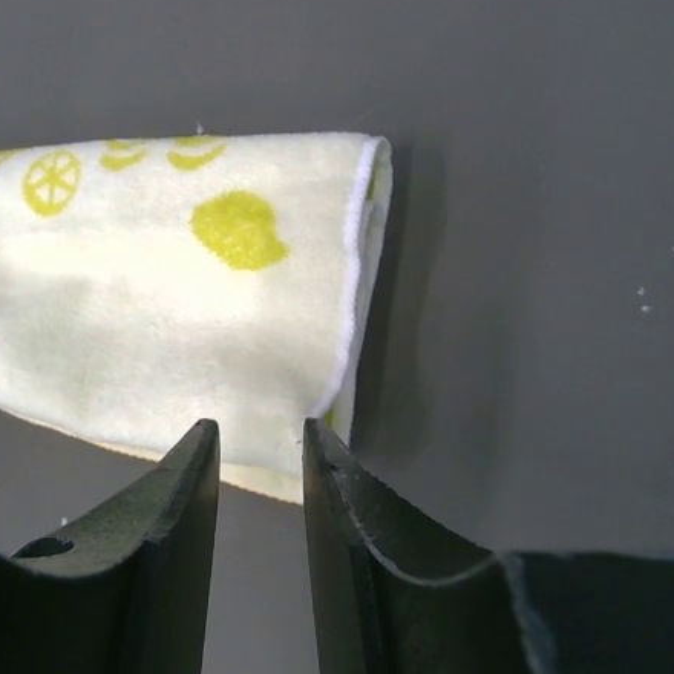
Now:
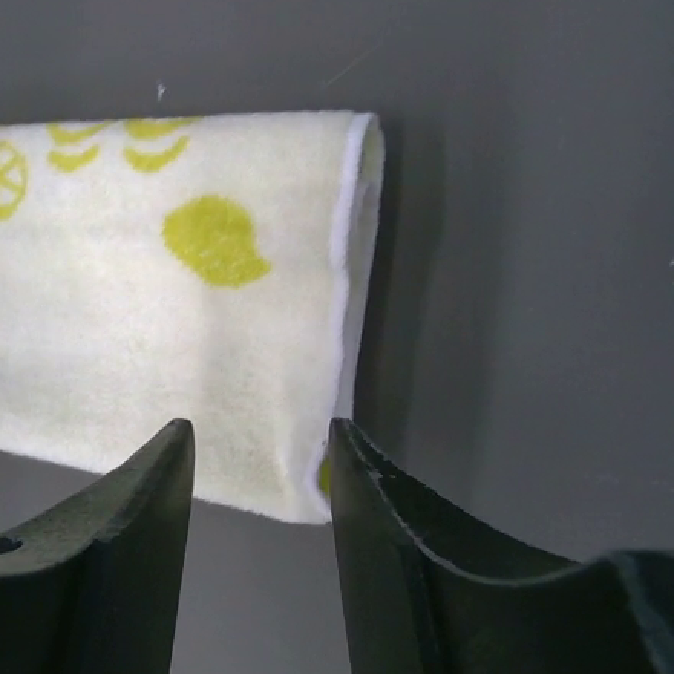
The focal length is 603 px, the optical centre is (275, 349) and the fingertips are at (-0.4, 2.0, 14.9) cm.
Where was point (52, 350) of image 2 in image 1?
[80, 321]
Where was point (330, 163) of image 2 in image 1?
[346, 163]
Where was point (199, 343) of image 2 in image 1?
[219, 319]
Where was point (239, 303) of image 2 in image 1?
[259, 282]
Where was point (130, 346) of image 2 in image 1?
[157, 322]
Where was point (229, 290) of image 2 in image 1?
[249, 271]
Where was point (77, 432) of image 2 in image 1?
[93, 393]
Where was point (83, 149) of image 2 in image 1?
[133, 153]
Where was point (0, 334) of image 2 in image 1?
[35, 309]
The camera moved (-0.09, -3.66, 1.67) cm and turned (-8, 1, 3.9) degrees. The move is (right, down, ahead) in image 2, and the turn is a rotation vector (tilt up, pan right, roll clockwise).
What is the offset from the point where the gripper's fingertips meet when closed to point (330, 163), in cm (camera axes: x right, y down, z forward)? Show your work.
Match in image 1: (346, 163)
Lens distortion: small
Corrected for the turn = (346, 163) rotated by (8, -1, -3.9) degrees = (323, 62)
Parallax in y = 62 − 163 = -101 px
Pixels from centre = 62 − 349 = -287 px
Depth = (focal length × move down − pixels from centre × move ahead) ÷ parallax = (603 × (-3.66) − (-287) × 1.67) ÷ (-101) = (-2206.98 − (-479.29)) ÷ (-101) = -1727.69 ÷ (-101) = 17.1 cm
Right of the camera = (x − centre x) × depth ÷ focal length = (330 − 275) × 17.1 ÷ 603 = 1.6 cm
Down from the camera = (y − centre y) × depth ÷ focal length = (163 − 349) × 17.1 ÷ 603 = -5.3 cm
From the fingertips = (right, down, depth) − fingertips = (1.6, -5.3, 17.1) − (-0.4, 2.0, 14.9) = (2.0, -7.3, 2.2) cm
Would the fingertips close on that exact spot? no
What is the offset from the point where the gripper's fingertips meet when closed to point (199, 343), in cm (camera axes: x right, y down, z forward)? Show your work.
Match in image 1: (219, 319)
Lens distortion: small
Corrected for the turn = (219, 319) rotated by (8, -1, -3.9) degrees = (202, 238)
Parallax in y = 238 − 343 = -105 px
Pixels from centre = 238 − 349 = -111 px
Depth = (focal length × move down − pixels from centre × move ahead) ÷ parallax = (603 × (-3.66) − (-111) × 1.67) ÷ (-105) = (-2206.98 − (-185.37)) ÷ (-105) = -2021.61 ÷ (-105) = 19.3 cm
Right of the camera = (x − centre x) × depth ÷ focal length = (199 − 275) × 19.3 ÷ 603 = -2.4 cm
Down from the camera = (y − centre y) × depth ÷ focal length = (343 − 349) × 19.3 ÷ 603 = -0.2 cm
From the fingertips = (right, down, depth) − fingertips = (-2.4, -0.2, 19.3) − (-0.4, 2.0, 14.9) = (-2.0, -2.2, 4.4) cm
Would the fingertips close on that exact spot? no
